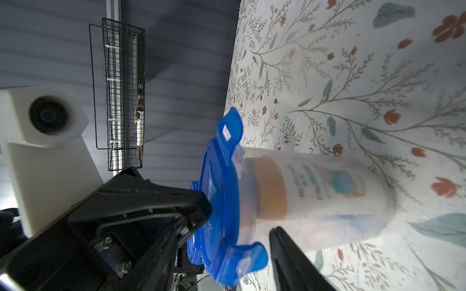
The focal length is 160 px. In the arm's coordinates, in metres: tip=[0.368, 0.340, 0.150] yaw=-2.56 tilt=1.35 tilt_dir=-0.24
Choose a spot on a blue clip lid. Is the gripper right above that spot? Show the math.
Blue clip lid: at (228, 260)
Spot straight below the gripper: (301, 231)
Gap right in the picture ≈ 0.004 m
Gap up in the picture ≈ -0.010 m
Picture right, in the arm's axes = (cos(yaw), sin(yaw)) = (cos(-2.56), sin(-2.56)) = (-0.836, -0.549)
Picture up, in the arm's axes = (-sin(yaw), cos(yaw)) = (0.549, -0.836)
Move = gap right × picture right + gap up × picture up = 0.004 × (-0.836, -0.549) + (-0.010) × (0.549, -0.836) = (-0.009, 0.006) m
Goal = tip + move = (0.368, 0.340) + (-0.009, 0.006) = (0.359, 0.346) m
Length of the move = √((-0.009)² + 0.006²) = 0.011 m
Lined up (within 0.02 m)? 0.011 < 0.02, so yes
